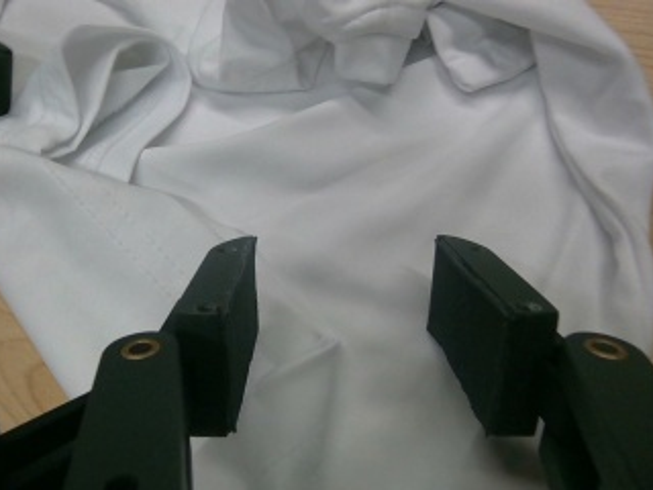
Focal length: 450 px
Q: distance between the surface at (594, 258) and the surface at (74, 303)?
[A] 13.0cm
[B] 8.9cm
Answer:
A
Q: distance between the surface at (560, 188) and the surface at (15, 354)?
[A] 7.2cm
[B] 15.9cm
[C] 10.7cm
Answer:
B
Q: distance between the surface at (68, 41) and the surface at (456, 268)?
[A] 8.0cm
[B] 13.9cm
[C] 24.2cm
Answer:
B
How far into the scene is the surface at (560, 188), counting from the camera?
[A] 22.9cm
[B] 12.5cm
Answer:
B
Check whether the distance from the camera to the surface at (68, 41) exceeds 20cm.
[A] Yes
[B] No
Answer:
B
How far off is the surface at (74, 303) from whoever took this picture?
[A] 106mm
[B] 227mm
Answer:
A
